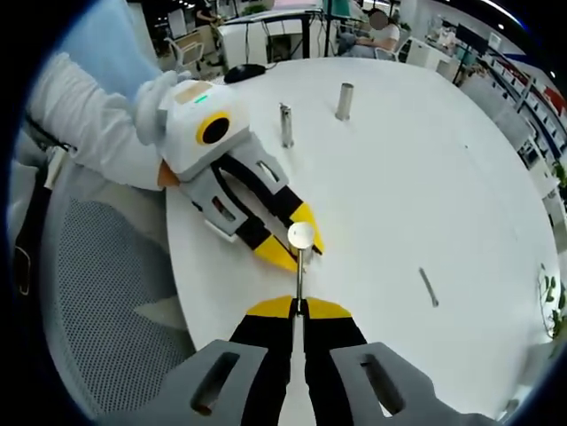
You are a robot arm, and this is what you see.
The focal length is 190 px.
Query: Compute the depth of the metal pin seen at x=301, y=233 in camera coordinates. [centimetres]
Result: 13.1
Query: What's the distance to the spot at pixel x=295, y=264 from the camera position (centimetres)?
Result: 15.6
Query: Looking at this photo, is the spot at pixel x=207, y=70 or the spot at pixel x=339, y=114 farther from where the picture was taken?
Result: spot at pixel x=207, y=70
